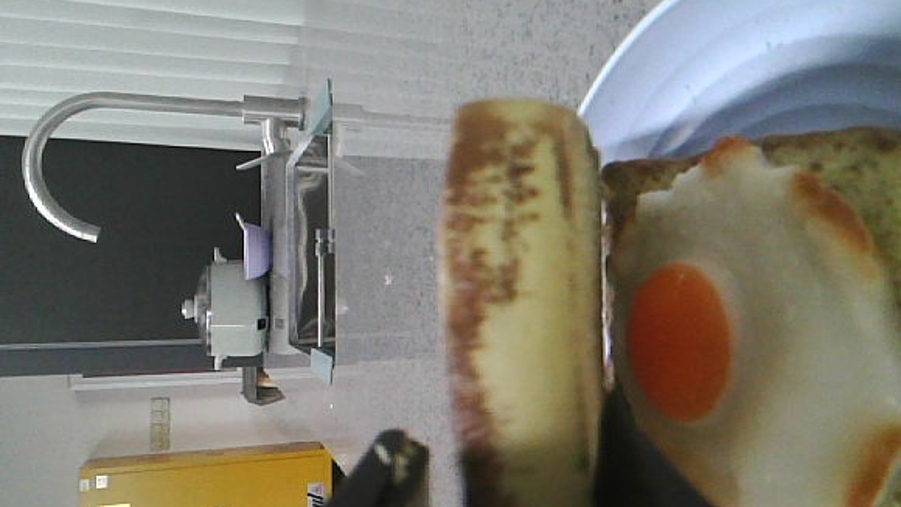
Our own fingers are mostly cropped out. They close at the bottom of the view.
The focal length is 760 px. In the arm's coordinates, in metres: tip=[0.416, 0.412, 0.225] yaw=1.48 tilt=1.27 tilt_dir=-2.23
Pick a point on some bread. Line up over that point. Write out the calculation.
Bread: at (522, 372)
Where the gripper would land: (868, 467)
Error right in the image ≈ 0.018 m (measured parallel to the ground, though from here the point appears left of the landing spot)
Error up in the image ≈ 0.017 m
Image right, in the arm's axes = (cos(yaw), sin(yaw)) = (cos(1.48), sin(1.48)) = (0.091, 0.996)
Image up, in the arm's axes = (-sin(yaw), cos(yaw)) = (-0.996, 0.091)
Move = error right × image right + error up × image up = 0.018 × (0.091, 0.996) + 0.017 × (-0.996, 0.091) = (-0.015, 0.019) m
New position = tip + move = (0.416, 0.412) + (-0.015, 0.019) = (0.401, 0.431) m
Distance to move = √((-0.015)² + 0.019²) = 0.024 m
Lined up before moving (within 0.02 m)? 0.024 ≥ 0.02, so no
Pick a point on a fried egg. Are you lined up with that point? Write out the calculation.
Fried egg: at (760, 372)
Where the gripper would land: (868, 467)
Error right in the image ≈ -0.023 m
Error up in the image ≈ 0.019 m
Image right, in the arm's axes = (cos(yaw), sin(yaw)) = (cos(1.48), sin(1.48)) = (0.091, 0.996)
Image up, in the arm's axes = (-sin(yaw), cos(yaw)) = (-0.996, 0.091)
Move = error right × image right + error up × image up = -0.023 × (0.091, 0.996) + 0.019 × (-0.996, 0.091) = (-0.021, -0.021) m
New position = tip + move = (0.416, 0.412) + (-0.021, -0.021) = (0.395, 0.391) m
Distance to move = √((-0.021)² + (-0.021)²) = 0.030 m
Lined up (within 0.02 m)? 0.030 ≥ 0.02, so no
